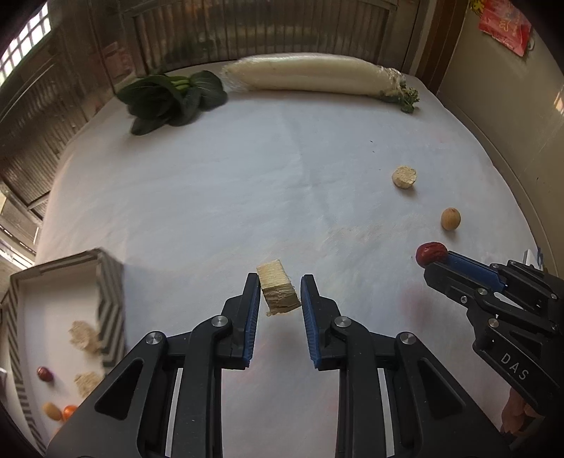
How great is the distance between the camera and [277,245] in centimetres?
17.9

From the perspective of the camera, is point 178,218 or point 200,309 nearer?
point 200,309

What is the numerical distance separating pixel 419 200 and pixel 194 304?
248mm

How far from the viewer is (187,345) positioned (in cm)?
6.9

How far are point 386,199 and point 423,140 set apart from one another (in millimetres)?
167

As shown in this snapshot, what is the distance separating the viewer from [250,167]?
220 millimetres

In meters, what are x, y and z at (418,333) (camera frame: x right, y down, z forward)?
(0.119, 0.088, 0.142)

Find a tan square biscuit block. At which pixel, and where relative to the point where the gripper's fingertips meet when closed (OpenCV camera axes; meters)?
(278, 291), offset (0.000, -0.002, -0.017)

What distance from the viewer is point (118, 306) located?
0.456 feet

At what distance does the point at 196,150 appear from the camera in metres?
0.23

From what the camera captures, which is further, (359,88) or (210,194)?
(359,88)

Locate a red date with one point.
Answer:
[44,373]

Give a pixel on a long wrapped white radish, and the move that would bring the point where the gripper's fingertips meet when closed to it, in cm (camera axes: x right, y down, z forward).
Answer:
[310, 73], offset (4.7, -27.6, 14.0)

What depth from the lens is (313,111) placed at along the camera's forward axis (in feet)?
0.91

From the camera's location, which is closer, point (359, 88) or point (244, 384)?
point (244, 384)

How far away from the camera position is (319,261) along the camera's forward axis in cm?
17.4

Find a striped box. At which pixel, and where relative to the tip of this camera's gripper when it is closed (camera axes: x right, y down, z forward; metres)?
(109, 307), offset (-0.135, 0.027, -0.005)

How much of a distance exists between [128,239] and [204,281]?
9.7cm

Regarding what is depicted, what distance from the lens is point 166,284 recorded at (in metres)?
0.16

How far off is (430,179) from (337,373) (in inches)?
9.67

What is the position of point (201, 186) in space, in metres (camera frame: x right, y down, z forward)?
(-0.079, -0.044, 0.207)
